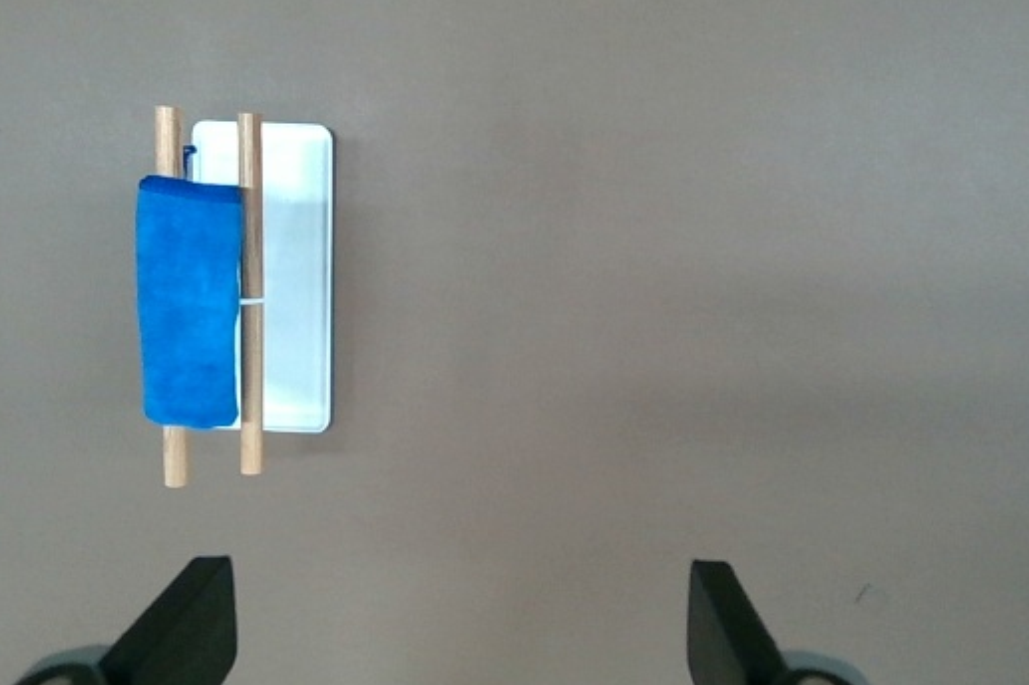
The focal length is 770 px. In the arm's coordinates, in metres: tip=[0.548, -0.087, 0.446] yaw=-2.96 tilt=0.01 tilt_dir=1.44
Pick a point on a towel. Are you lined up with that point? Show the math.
Towel: at (188, 222)
Where the gripper would land: (499, 337)
Gap right in the picture ≈ -0.182 m
Gap up in the picture ≈ 0.091 m
Picture right, in the arm's axes = (cos(yaw), sin(yaw)) = (cos(-2.96), sin(-2.96)) = (-0.984, -0.181)
Picture up, in the arm's axes = (-sin(yaw), cos(yaw)) = (0.181, -0.984)
Move = gap right * picture right + gap up * picture up = -0.182 * (-0.984, -0.181) + 0.091 * (0.181, -0.984) = (0.196, -0.057) m
Goal = tip + move = (0.548, -0.087) + (0.196, -0.057) = (0.744, -0.144) m
Length of the move = sqrt(0.196^2 + (-0.057)^2) = 0.204 m
Lined up (within 0.02 m)? 0.204 >= 0.02, so no
